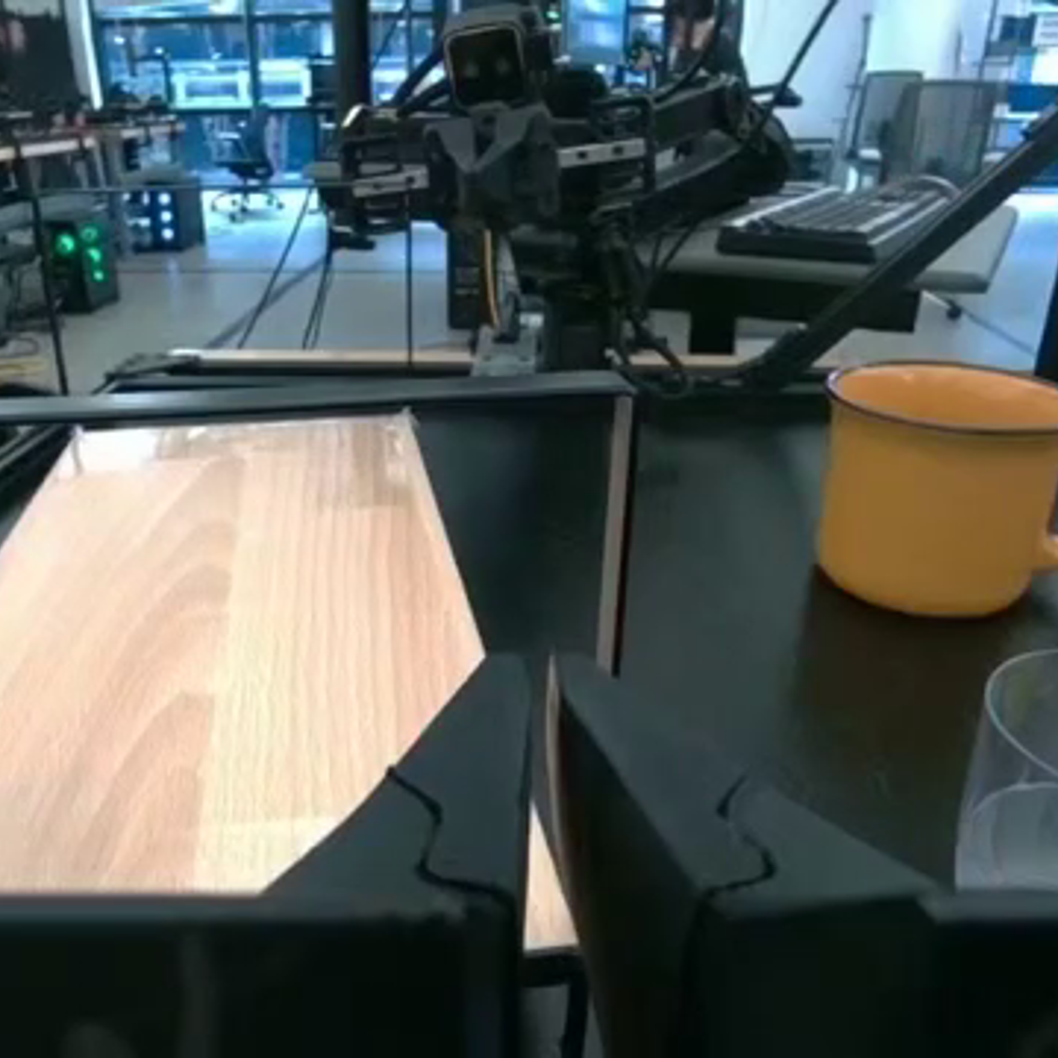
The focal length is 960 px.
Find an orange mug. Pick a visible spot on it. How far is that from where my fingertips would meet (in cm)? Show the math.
Where the fingertips would meet: pixel (539, 705), depth ≈ 11.0 cm
Orange mug: pixel (956, 439), depth ≈ 39.5 cm
Forward = object depth − fingertip depth = 39.5 − 11.0 = 28.5 cm
Right of the fingertips ≈ 20.1 cm
Down from the fingertips ≈ -6.1 cm
Total distance = √(forward² + right² + down²) = √(28.5² + 20.1² + (-6.1)²) = 35.4 cm
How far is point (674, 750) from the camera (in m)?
0.08
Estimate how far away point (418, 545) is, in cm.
41.4
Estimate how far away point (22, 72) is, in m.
3.73
